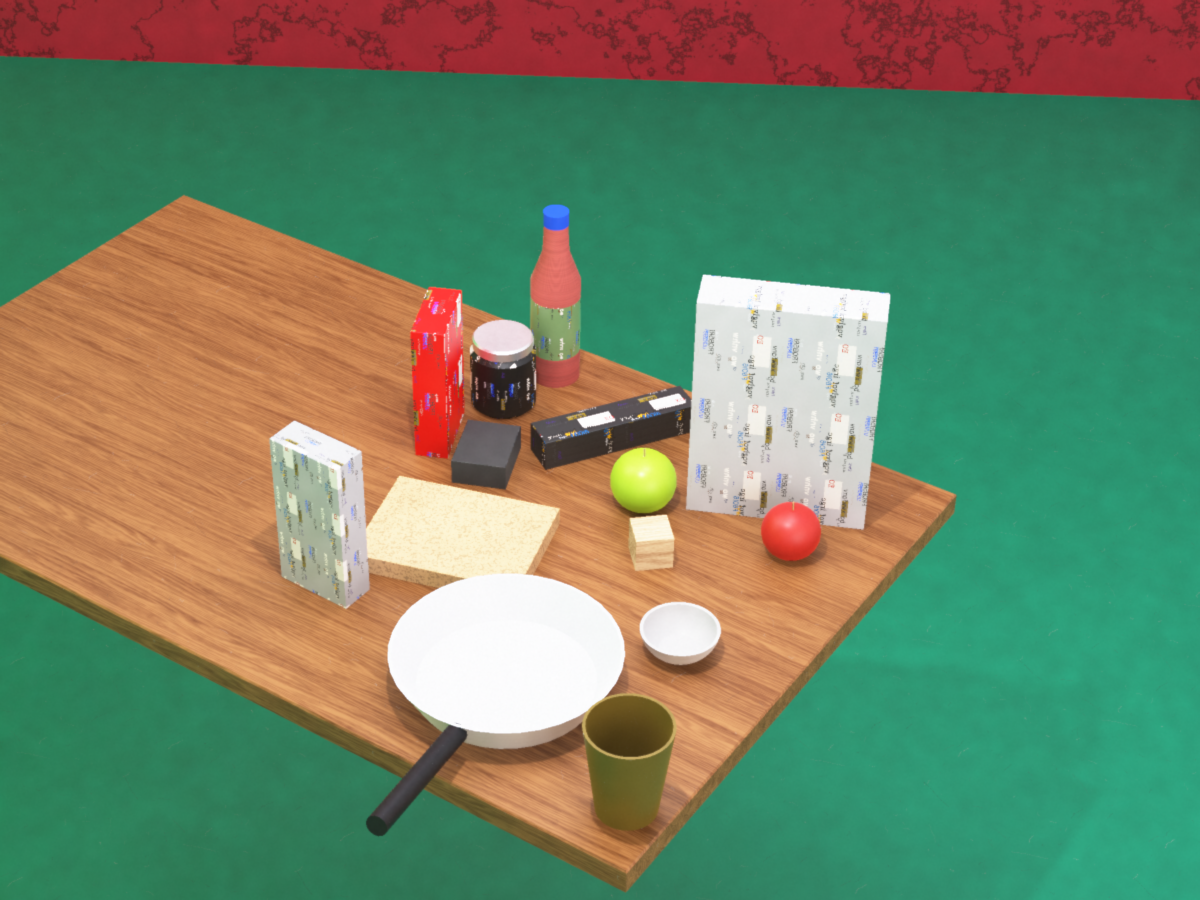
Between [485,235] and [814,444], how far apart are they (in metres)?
2.218

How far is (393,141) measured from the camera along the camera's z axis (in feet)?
15.879

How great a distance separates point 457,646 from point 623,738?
0.260m

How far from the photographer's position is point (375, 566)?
7.812ft

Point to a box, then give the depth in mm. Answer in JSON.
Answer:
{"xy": [437, 372], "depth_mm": 2486}

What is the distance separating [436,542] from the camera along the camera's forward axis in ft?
7.867

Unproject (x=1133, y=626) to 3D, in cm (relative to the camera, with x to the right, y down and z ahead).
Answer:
(87.1, 28.8, 358.5)

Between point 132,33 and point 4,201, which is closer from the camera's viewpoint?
point 4,201

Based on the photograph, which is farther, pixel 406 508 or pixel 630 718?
pixel 406 508

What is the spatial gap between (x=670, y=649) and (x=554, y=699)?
14.3cm

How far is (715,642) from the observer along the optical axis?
2264 mm

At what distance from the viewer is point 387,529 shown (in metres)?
2.414

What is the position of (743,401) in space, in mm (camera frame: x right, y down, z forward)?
(156, -53, 2387)

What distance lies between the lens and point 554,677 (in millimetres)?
2257

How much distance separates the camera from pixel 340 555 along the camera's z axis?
229.9 cm

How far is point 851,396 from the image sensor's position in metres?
2.361

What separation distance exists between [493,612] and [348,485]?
0.210 m

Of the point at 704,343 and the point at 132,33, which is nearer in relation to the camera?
the point at 704,343

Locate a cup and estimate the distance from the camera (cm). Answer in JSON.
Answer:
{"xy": [628, 779], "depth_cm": 203.8}
